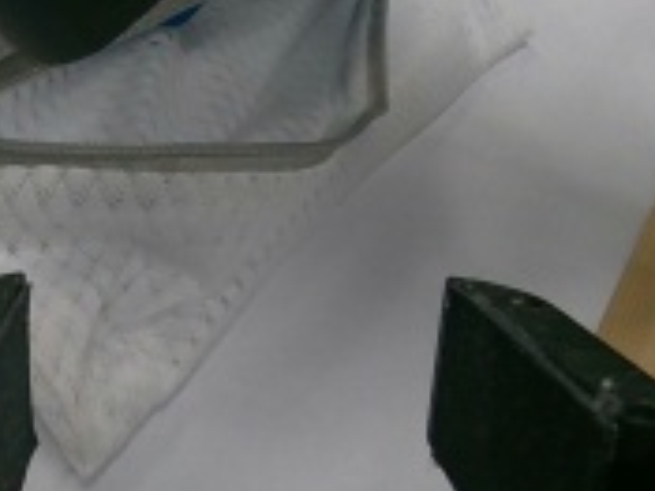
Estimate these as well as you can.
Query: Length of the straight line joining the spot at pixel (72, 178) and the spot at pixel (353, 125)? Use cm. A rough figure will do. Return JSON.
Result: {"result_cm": 10}
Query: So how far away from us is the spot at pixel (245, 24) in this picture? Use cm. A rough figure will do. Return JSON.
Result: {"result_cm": 26}
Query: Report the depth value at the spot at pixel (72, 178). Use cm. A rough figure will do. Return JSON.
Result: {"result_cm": 19}
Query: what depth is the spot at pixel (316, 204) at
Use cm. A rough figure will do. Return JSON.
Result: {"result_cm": 23}
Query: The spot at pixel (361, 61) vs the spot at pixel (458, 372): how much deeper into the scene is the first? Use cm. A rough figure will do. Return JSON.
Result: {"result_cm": 17}
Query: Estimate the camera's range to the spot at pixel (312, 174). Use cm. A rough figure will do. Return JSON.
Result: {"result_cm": 24}
